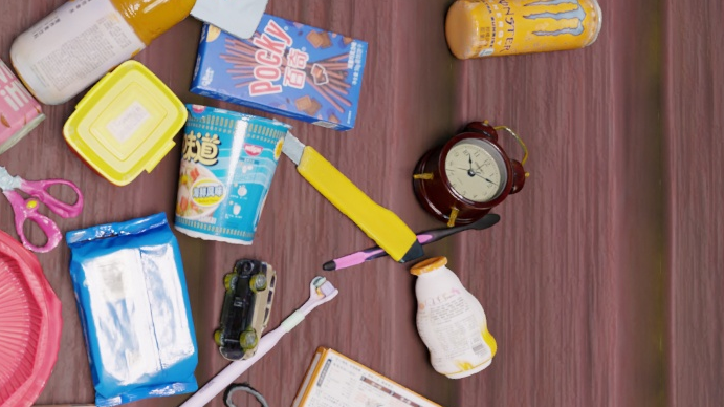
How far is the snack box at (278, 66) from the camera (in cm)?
88.9
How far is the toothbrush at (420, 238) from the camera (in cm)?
92.5
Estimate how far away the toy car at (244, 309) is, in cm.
85.5
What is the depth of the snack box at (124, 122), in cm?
81.5
